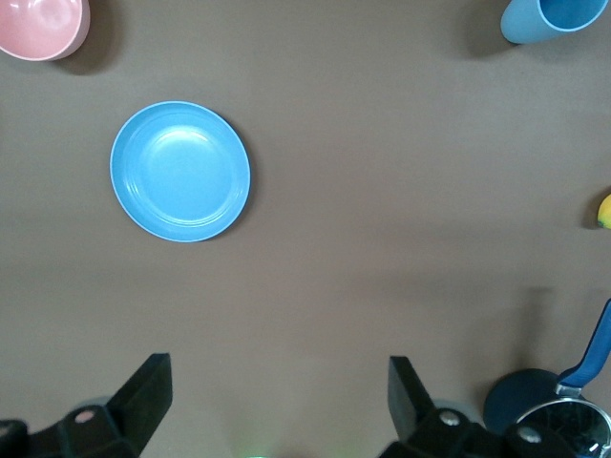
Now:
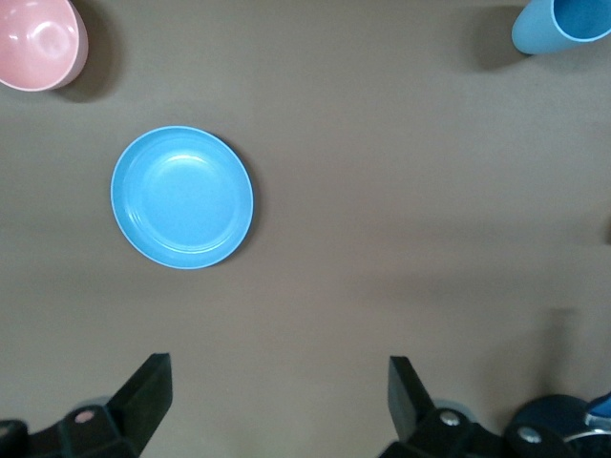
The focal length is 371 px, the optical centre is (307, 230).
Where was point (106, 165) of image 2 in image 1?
[105, 138]
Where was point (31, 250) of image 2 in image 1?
[28, 221]
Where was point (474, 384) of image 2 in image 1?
[455, 358]
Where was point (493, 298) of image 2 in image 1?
[475, 276]
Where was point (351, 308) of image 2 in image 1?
[342, 284]
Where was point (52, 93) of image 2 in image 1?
[52, 64]
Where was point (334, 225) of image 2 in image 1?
[327, 203]
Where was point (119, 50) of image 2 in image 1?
[121, 24]
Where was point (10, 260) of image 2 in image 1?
[7, 231]
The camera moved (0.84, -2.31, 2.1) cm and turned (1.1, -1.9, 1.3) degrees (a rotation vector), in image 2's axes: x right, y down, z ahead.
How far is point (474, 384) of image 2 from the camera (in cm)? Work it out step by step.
Same point in image 1: (455, 358)
Lens distortion: small
Corrected for the turn = (455, 358) rotated by (-1.1, 1.9, -1.3) degrees = (474, 364)
Shift in y = 364 − 384 = -20 px
Pixels from centre = 364 − 230 = 134 px
Depth = (focal length × move down − pixels from centre × move ahead) ÷ shift = (371 × (-2.31) − 134 × 2.1) ÷ (-20) = (-857.01 − 281.4) ÷ (-20) = -1138.41 ÷ (-20) = 56.9 cm
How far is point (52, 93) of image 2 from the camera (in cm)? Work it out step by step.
Same point in image 1: (52, 64)
Lens distortion: small
Corrected for the turn = (52, 64) rotated by (-1.1, 1.9, -1.3) degrees = (68, 81)
Shift in x = 68 − 52 = 16 px
Pixels from centre = 68 − 307 = -239 px
Depth = (focal length × move right − pixels from centre × move ahead) ÷ shift = (371 × 0.84 − (-239) × 2.1) ÷ 16 = (311.64 − (-501.9)) ÷ 16 = 813.54 ÷ 16 = 50.8 cm
